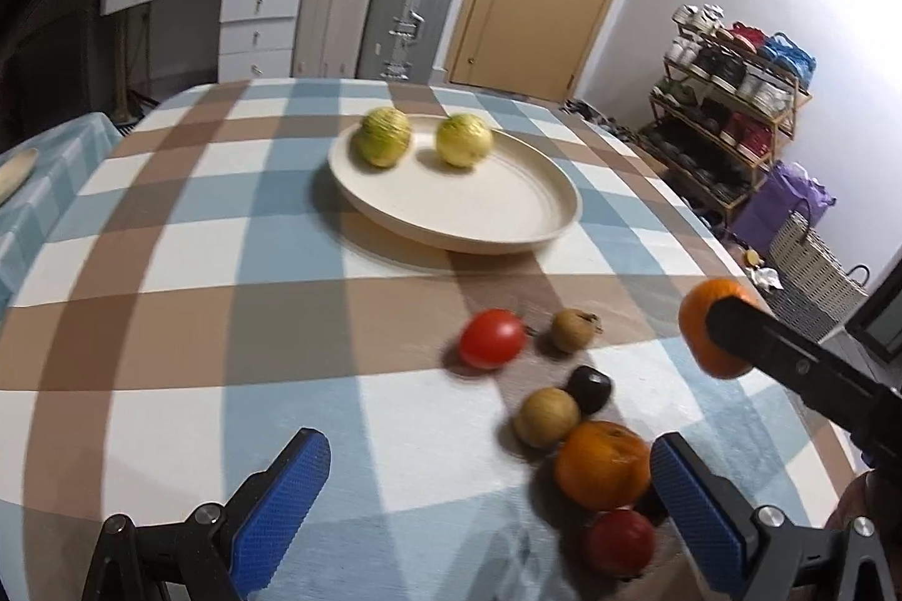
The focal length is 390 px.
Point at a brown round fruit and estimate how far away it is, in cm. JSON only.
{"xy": [549, 413], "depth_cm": 18.4}
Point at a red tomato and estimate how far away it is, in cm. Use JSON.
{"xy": [494, 337], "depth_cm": 20.8}
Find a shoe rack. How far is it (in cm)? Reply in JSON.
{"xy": [782, 124], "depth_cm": 123.2}
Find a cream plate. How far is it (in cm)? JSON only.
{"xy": [511, 204], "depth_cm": 34.8}
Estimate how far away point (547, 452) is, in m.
0.20
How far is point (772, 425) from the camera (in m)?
0.27
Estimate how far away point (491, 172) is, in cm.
37.8
